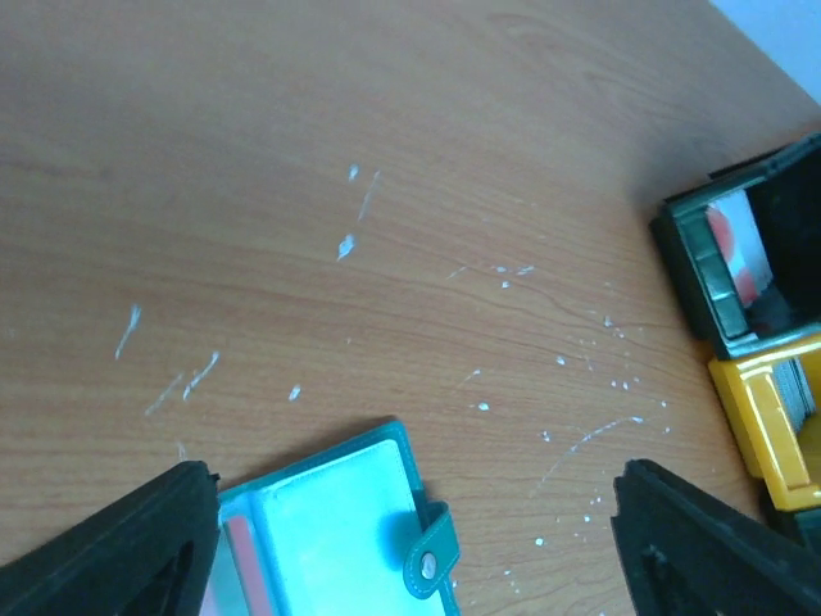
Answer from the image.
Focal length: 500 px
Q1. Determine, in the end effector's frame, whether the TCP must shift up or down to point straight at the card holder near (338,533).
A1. Down.

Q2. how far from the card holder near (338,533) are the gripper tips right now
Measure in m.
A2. 0.115m.

